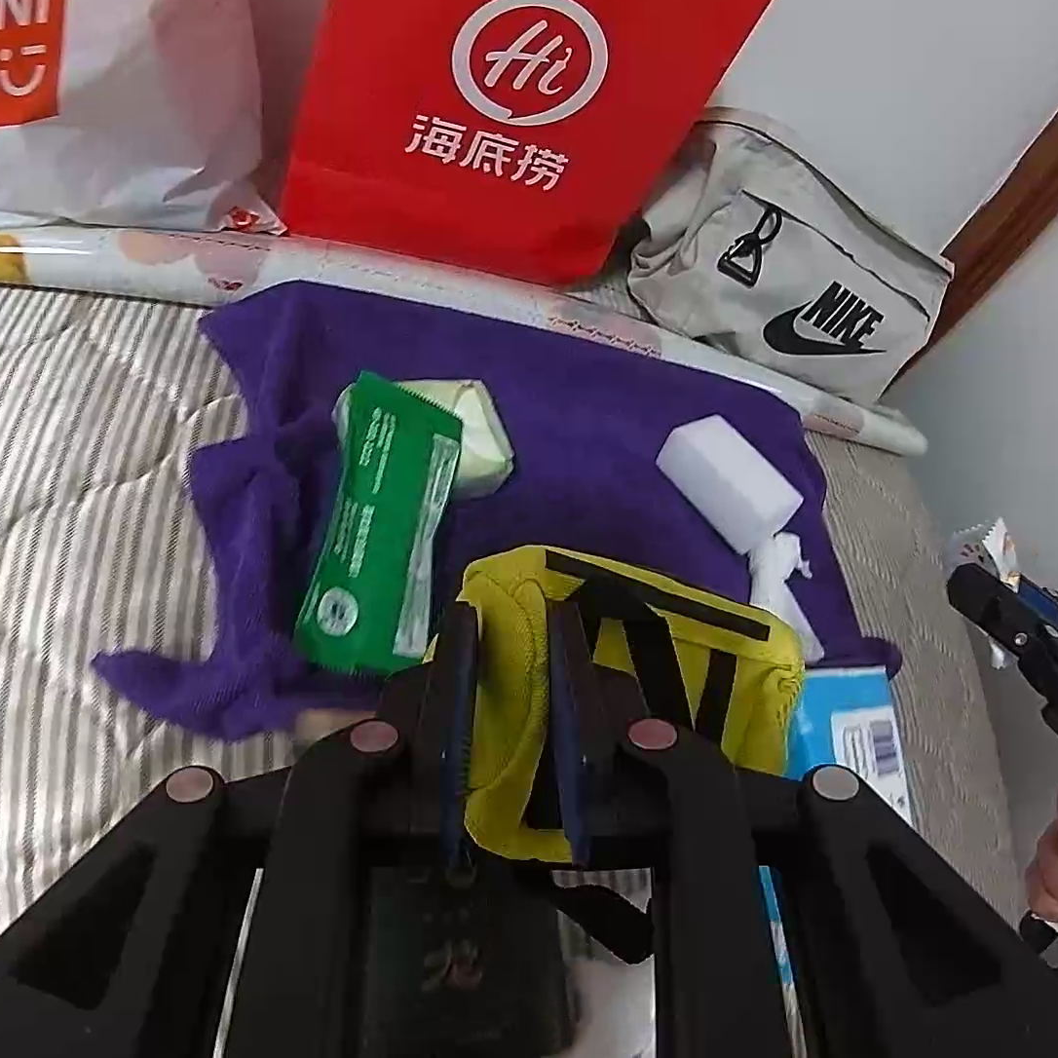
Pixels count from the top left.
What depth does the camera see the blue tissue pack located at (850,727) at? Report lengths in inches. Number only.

9.3

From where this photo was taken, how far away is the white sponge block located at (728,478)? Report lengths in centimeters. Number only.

33.3

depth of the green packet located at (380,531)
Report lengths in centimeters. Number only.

23.4

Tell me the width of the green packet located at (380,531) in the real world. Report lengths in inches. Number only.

1.7

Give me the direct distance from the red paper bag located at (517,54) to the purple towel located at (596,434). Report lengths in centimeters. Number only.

22.4

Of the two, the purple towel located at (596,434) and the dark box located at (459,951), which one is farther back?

purple towel

